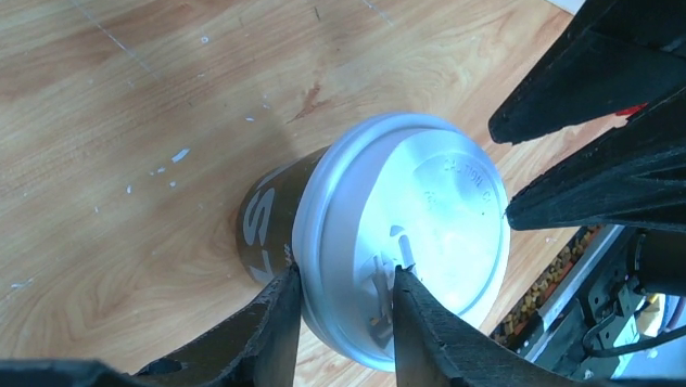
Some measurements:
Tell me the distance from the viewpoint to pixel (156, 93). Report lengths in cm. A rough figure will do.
Approximately 21 cm
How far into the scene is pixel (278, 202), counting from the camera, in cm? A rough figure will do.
Approximately 19 cm
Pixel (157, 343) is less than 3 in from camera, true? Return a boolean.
False
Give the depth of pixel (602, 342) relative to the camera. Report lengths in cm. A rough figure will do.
Approximately 40 cm
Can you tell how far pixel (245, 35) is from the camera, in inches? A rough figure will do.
Approximately 9 in
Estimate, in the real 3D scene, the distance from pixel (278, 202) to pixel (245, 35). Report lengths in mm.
Approximately 93 mm
